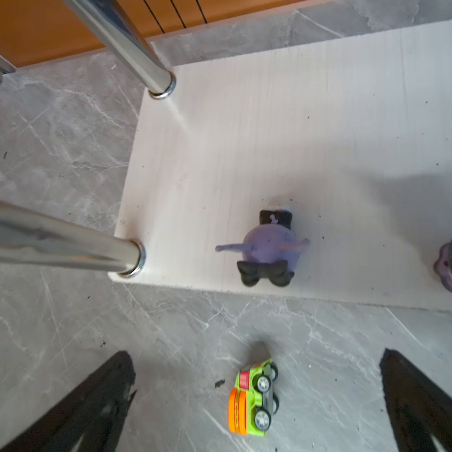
> Say whether I should move up or down, in my camera's view, to point at the green-orange car.
down
> The gripper should point straight at the purple figurine. How far must it move in each in-plane direction?
0.009m right, then 0.008m up
> tcp to the purple figurine along the approach axis, how far
around 0.060m
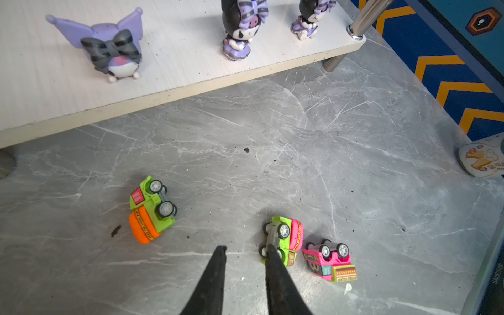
> Say whether I should move up or down, in my camera's view, to point at the pink car @ (331, 259).
down
> tcp to the tipped green-orange car @ (151, 209) along the approach axis, how far
around 0.061m
